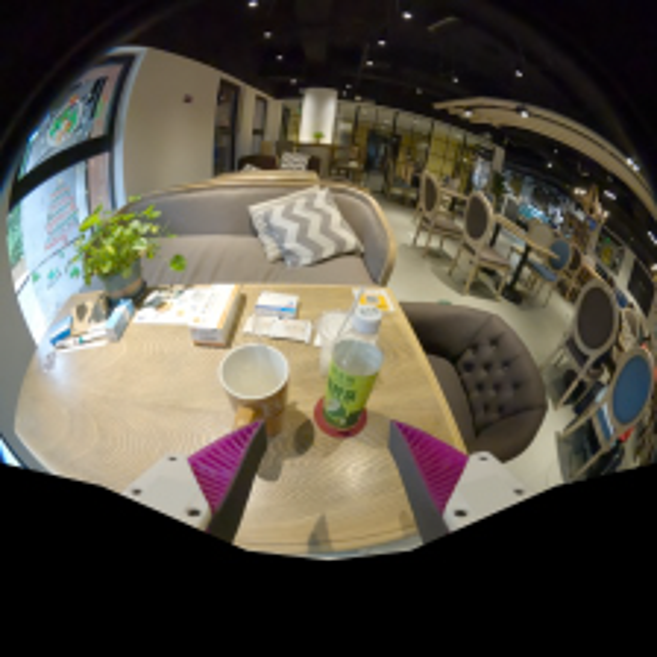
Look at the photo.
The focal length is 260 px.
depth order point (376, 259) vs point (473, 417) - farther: point (376, 259)
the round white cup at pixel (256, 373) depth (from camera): 353 millimeters
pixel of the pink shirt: no pink shirt in this image
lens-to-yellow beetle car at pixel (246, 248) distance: not in this picture
